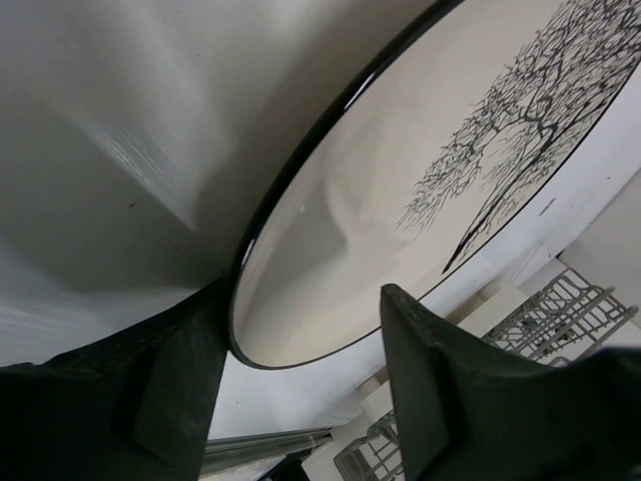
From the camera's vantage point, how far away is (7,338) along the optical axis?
0.104 meters

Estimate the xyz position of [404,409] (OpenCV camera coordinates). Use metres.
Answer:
(0.021, 0.042, 0.101)

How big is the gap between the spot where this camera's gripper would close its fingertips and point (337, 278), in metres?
0.041

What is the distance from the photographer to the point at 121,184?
9.0cm

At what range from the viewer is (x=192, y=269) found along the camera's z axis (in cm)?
13.0

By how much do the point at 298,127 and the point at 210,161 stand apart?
2.7cm

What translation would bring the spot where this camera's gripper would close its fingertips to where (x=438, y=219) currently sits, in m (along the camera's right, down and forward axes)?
(0.070, -0.030, 0.064)

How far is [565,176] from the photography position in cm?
36.6

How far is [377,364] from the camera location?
49.9 cm

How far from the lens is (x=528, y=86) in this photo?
160mm

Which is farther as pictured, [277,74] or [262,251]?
[262,251]

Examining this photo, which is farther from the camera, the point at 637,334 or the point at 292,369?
the point at 637,334

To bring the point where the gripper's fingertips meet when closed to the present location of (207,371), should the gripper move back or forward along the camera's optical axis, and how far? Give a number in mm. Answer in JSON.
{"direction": "back", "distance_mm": 33}

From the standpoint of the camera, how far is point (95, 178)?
85 mm

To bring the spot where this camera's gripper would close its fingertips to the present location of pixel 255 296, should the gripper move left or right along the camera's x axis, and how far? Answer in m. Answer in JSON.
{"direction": "left", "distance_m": 0.018}

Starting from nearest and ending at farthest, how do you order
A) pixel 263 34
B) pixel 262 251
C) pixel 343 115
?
pixel 263 34 < pixel 343 115 < pixel 262 251

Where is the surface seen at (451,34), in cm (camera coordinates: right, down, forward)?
(3.6, -5.8, 10.8)

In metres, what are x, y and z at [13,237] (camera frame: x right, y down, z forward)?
(-0.066, -0.001, 0.084)

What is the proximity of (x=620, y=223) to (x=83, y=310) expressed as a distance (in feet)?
3.127

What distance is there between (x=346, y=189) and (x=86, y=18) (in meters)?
0.089

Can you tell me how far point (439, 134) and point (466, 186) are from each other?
6.5 centimetres

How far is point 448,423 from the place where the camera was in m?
0.065

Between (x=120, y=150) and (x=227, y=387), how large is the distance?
0.186m

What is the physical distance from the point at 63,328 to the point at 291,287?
0.081m

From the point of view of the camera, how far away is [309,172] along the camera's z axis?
4.63 inches

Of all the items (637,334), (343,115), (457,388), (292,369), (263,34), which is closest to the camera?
(457,388)

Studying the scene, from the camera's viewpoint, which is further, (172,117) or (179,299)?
(179,299)
